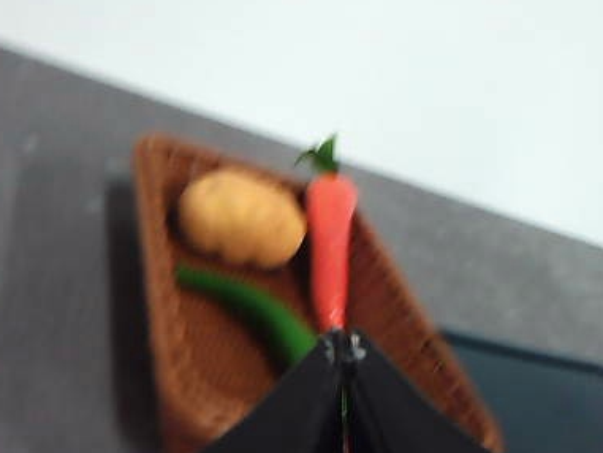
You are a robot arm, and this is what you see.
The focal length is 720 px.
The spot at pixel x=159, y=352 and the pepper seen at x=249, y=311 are 12.8 centimetres apart.
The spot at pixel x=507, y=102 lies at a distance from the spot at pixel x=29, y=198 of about 62.7 centimetres.
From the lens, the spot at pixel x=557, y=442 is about 54.1 centimetres away.
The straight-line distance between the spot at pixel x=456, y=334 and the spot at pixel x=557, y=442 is 11.8 centimetres.
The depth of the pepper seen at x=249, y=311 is 45.5 centimetres.
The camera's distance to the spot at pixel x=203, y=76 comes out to 79.6 centimetres.
